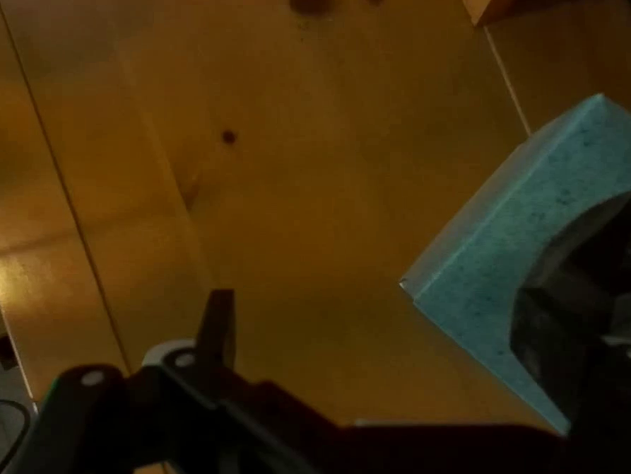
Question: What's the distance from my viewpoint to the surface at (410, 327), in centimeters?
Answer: 34.2

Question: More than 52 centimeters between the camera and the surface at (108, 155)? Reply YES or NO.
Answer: NO

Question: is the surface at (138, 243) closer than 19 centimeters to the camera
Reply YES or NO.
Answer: NO

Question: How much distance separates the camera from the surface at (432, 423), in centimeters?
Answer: 34.1

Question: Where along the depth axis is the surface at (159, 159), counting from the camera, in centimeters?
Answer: 35.8

